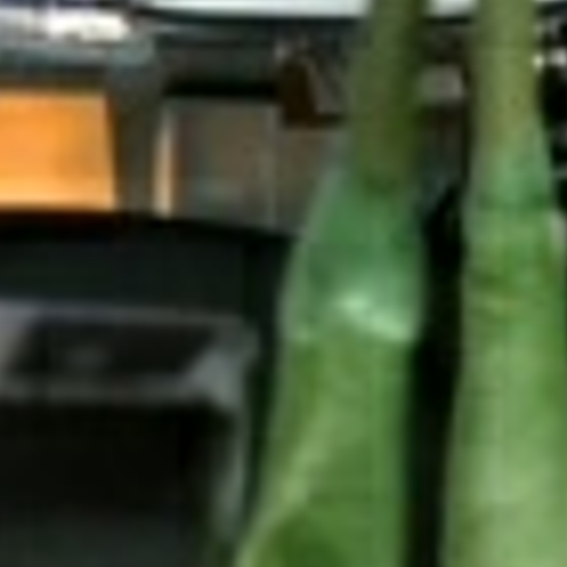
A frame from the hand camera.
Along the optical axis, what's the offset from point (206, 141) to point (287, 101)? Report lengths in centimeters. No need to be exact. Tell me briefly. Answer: Just about -53 cm.
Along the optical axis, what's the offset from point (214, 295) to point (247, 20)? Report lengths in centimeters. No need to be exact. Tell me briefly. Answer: Just about -60 cm.
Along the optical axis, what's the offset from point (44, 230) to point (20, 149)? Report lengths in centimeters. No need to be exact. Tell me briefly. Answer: Just about 113 cm.
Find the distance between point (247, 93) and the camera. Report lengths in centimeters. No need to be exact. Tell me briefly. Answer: Depth: 228 cm.
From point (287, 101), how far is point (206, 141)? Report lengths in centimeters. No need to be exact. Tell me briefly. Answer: Approximately 55 cm.
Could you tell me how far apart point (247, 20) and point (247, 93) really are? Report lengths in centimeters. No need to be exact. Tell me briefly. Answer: Somewhere around 180 cm.
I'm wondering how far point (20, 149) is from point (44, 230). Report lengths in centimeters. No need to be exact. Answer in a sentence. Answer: The distance is about 118 cm.
